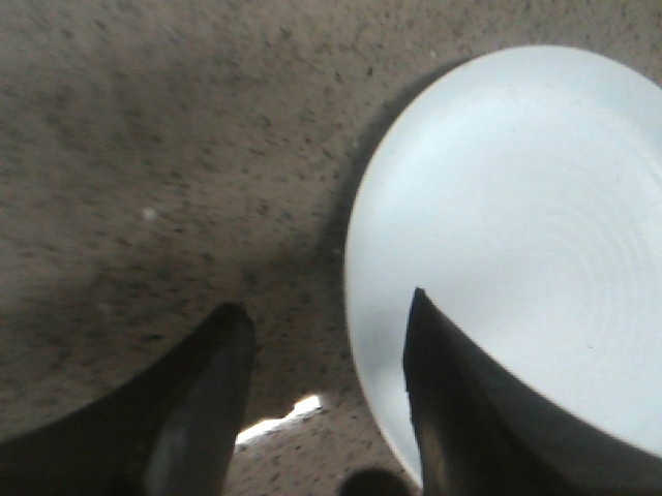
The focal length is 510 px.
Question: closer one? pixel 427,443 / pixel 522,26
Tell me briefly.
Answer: Should be pixel 427,443.

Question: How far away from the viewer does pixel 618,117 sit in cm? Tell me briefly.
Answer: 20.5 centimeters from the camera.

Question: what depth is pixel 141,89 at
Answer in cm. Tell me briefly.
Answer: 16.8 centimeters.

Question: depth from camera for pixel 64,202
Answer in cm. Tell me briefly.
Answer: 15.9 centimeters.

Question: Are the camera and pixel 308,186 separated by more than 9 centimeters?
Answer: yep

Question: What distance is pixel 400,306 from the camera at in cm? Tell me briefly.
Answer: It's roughly 18.2 centimeters from the lens.

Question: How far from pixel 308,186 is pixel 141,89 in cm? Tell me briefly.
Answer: approx 6.4 centimeters

